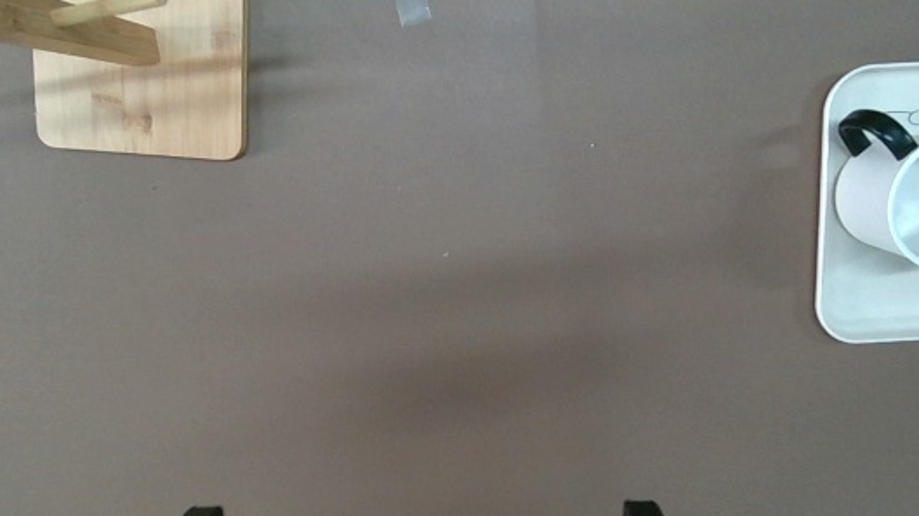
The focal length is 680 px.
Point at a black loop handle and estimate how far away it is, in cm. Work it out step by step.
Location: (866, 122)
Opposite edges: (839, 131), (912, 136)
Span in the image = sqrt((912 - 839)^2 + (136 - 131)^2) = 73 px
Physical span: about 5.3 cm
Distance = focal length * physical span / span in the image = 680 * 5.3 / 73 = 49.4 cm
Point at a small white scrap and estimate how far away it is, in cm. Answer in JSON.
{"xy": [414, 9], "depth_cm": 50.9}
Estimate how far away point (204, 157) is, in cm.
52.2
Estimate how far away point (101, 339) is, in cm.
56.1
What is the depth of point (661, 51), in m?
0.512
